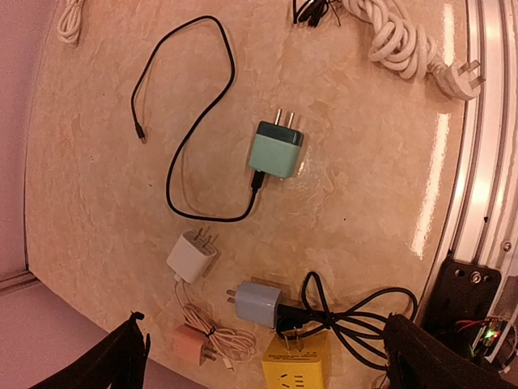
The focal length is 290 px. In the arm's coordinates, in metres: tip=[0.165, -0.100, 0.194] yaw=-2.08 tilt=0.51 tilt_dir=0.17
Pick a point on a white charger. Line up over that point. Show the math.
White charger: pixel (193, 253)
Spot straight below the gripper: (326, 233)
Gap right in the image ≈ -0.135 m
Gap up in the image ≈ -0.023 m
Image right, in the arm's axes = (cos(yaw), sin(yaw)) = (cos(-2.08), sin(-2.08)) = (-0.487, -0.873)
Image up, in the arm's axes = (-sin(yaw), cos(yaw)) = (0.873, -0.487)
Move = gap right × image right + gap up × image up = -0.135 × (-0.487, -0.873) + (-0.023) × (0.873, -0.487) = (0.046, 0.129) m
Target = tip + move = (0.165, -0.100) + (0.046, 0.129) = (0.211, 0.029) m
Length of the move = √(0.046² + 0.129²) = 0.137 m
Lined up already (within 0.02 m)? 0.137 ≥ 0.02, so no
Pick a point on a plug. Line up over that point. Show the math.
Plug: pixel (278, 143)
Spot straight below the gripper: (326, 233)
Gap right in the image ≈ -0.039 m
Gap up in the image ≈ 0.085 m
Image right, in the arm's axes = (cos(yaw), sin(yaw)) = (cos(-2.08), sin(-2.08)) = (-0.487, -0.873)
Image up, in the arm's axes = (-sin(yaw), cos(yaw)) = (0.873, -0.487)
Move = gap right × image right + gap up × image up = -0.039 × (-0.487, -0.873) + 0.085 × (0.873, -0.487) = (0.093, -0.007) m
Target = tip + move = (0.165, -0.100) + (0.093, -0.007) = (0.258, -0.107) m
Length of the move = √(0.093² + (-0.007)²) = 0.093 m
Lined up already (within 0.02 m)? 0.093 ≥ 0.02, so no
